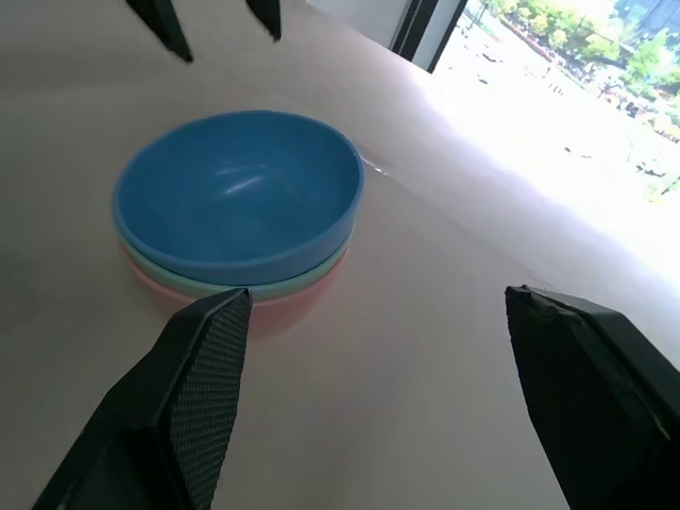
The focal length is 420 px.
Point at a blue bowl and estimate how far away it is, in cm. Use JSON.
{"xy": [239, 196], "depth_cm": 30.8}
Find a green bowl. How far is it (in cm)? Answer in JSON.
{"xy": [318, 268], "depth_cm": 23.9}
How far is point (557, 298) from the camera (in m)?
0.083
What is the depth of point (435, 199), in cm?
44.5
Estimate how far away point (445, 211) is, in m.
0.435
